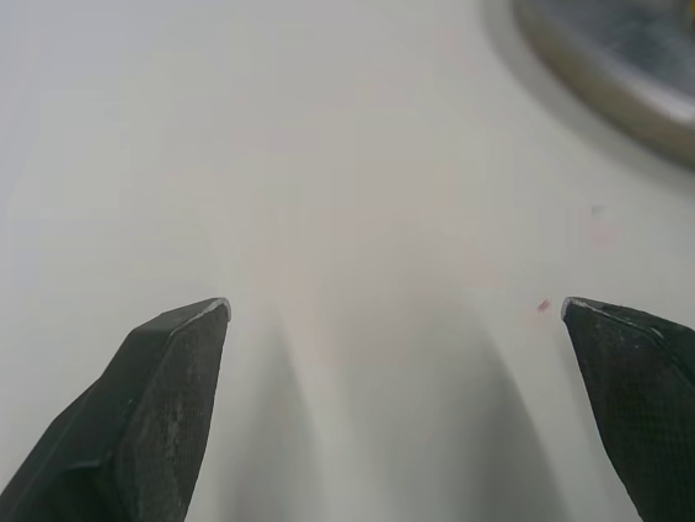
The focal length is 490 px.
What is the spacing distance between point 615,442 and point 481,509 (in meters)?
0.034

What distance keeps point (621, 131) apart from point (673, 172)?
0.022 m

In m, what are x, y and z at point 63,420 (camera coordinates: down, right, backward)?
(0.020, -0.036, -0.061)

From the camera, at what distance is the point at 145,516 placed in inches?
2.39

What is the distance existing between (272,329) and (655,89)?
13.5 centimetres

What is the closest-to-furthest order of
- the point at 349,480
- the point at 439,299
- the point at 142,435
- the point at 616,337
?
the point at 142,435
the point at 616,337
the point at 349,480
the point at 439,299

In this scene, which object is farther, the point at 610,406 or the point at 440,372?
the point at 440,372

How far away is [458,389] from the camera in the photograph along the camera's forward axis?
113mm

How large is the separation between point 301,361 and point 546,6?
0.155 metres

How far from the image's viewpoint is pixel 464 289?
5.01 inches

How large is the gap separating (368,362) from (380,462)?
0.077 feet

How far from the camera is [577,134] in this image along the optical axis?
0.159m

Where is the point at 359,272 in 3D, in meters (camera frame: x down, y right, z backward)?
(0.003, 0.004, -0.133)

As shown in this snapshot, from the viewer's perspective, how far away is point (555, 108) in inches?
6.57

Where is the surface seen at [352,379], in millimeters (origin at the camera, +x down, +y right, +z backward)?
(29, 1, -117)

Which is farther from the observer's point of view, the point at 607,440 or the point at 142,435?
the point at 607,440

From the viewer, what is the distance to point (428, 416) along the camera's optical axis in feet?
0.363

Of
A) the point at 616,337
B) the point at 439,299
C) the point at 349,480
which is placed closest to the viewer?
the point at 616,337

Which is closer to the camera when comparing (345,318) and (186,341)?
(186,341)

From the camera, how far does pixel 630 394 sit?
0.249 ft

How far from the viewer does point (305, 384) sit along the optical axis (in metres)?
0.117

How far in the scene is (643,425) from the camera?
0.072m

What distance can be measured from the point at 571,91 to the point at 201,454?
0.549ft
